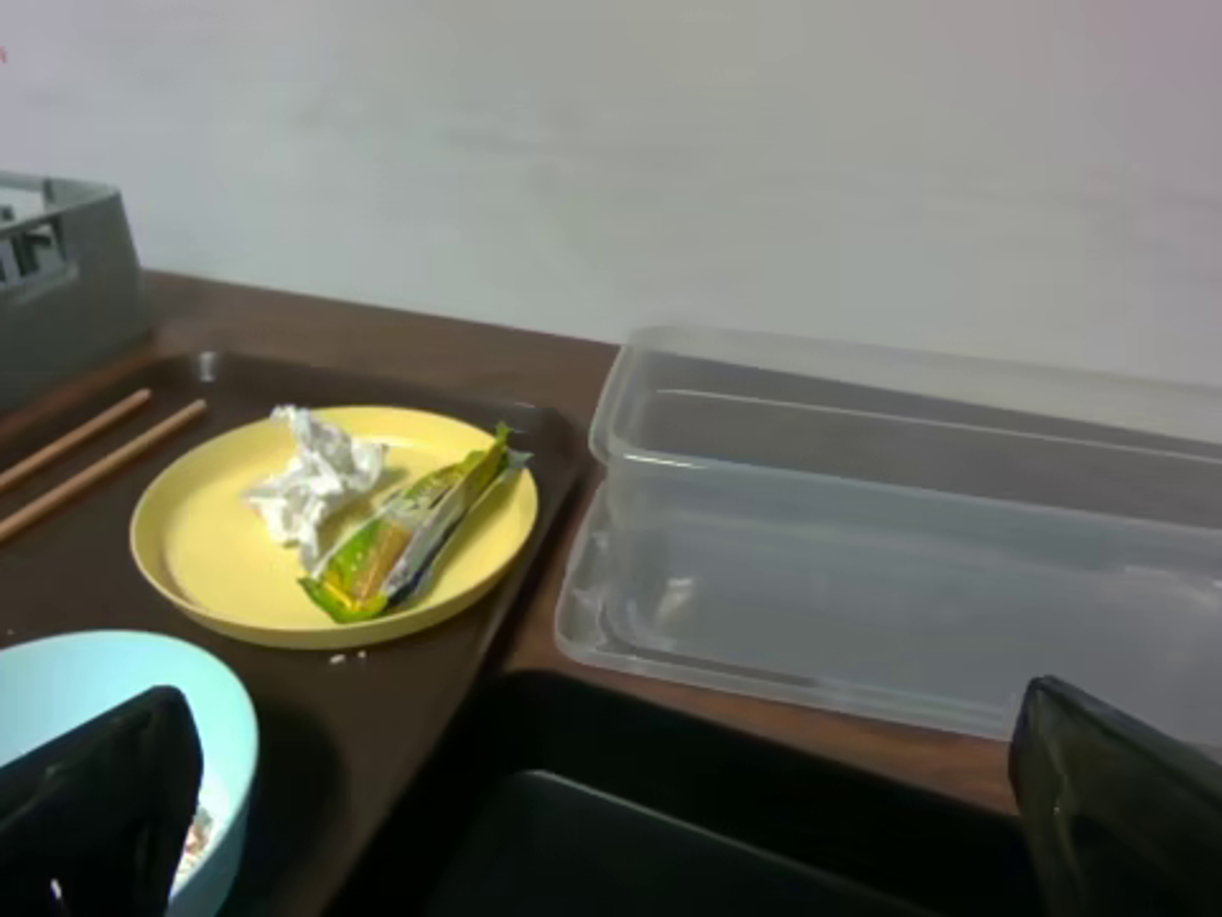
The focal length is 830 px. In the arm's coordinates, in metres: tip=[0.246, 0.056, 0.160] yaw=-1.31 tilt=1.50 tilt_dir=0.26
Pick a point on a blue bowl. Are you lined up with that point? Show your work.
Blue bowl: pixel (26, 691)
Spot straight below the gripper: below the image
Offset right in the image: about -0.176 m
Offset up in the image: about 0.125 m
Image right, in the arm's axes = (cos(yaw), sin(yaw)) = (cos(-1.31), sin(-1.31)) = (0.258, -0.966)
Image up, in the arm's axes = (-sin(yaw), cos(yaw)) = (0.966, 0.258)
Move = offset right * image right + offset up * image up = -0.176 * (0.258, -0.966) + 0.125 * (0.966, 0.258) = (0.075, 0.202) m
New position = tip + move = (0.246, 0.056) + (0.075, 0.202) = (0.321, 0.258) m
Length of the move = sqrt(0.075^2 + 0.202^2) = 0.215 m
Lined up (within 0.02 m)? 0.215 >= 0.02, so no
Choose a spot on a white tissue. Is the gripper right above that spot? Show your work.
White tissue: pixel (332, 472)
Spot straight below the gripper: below the image
Offset right in the image: about -0.121 m
Offset up in the image: about 0.275 m
Image right, in the arm's axes = (cos(yaw), sin(yaw)) = (cos(-1.31), sin(-1.31)) = (0.258, -0.966)
Image up, in the arm's axes = (-sin(yaw), cos(yaw)) = (0.966, 0.258)
Move = offset right * image right + offset up * image up = -0.121 * (0.258, -0.966) + 0.275 * (0.966, 0.258) = (0.234, 0.188) m
New position = tip + move = (0.246, 0.056) + (0.234, 0.188) = (0.480, 0.244) m
Length of the move = sqrt(0.234^2 + 0.188^2) = 0.300 m
Lined up (within 0.02 m)? 0.300 >= 0.02, so no
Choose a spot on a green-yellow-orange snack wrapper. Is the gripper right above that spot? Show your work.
Green-yellow-orange snack wrapper: pixel (378, 569)
Spot straight below the gripper: below the image
Offset right in the image: about -0.087 m
Offset up in the image: about 0.219 m
Image right, in the arm's axes = (cos(yaw), sin(yaw)) = (cos(-1.31), sin(-1.31)) = (0.258, -0.966)
Image up, in the arm's axes = (-sin(yaw), cos(yaw)) = (0.966, 0.258)
Move = offset right * image right + offset up * image up = -0.087 * (0.258, -0.966) + 0.219 * (0.966, 0.258) = (0.189, 0.141) m
New position = tip + move = (0.246, 0.056) + (0.189, 0.141) = (0.435, 0.197) m
Length of the move = sqrt(0.189^2 + 0.141^2) = 0.236 m
Lined up (within 0.02 m)? 0.236 >= 0.02, so no
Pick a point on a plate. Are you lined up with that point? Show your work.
Plate: pixel (215, 564)
Spot straight below the gripper: below the image
Offset right in the image: about -0.167 m
Offset up in the image: about 0.238 m
Image right, in the arm's axes = (cos(yaw), sin(yaw)) = (cos(-1.31), sin(-1.31)) = (0.258, -0.966)
Image up, in the arm's axes = (-sin(yaw), cos(yaw)) = (0.966, 0.258)
Move = offset right * image right + offset up * image up = -0.167 * (0.258, -0.966) + 0.238 * (0.966, 0.258) = (0.187, 0.223) m
New position = tip + move = (0.246, 0.056) + (0.187, 0.223) = (0.433, 0.279) m
Length of the move = sqrt(0.187^2 + 0.223^2) = 0.291 m
Lined up (within 0.02 m)? 0.291 >= 0.02, so no
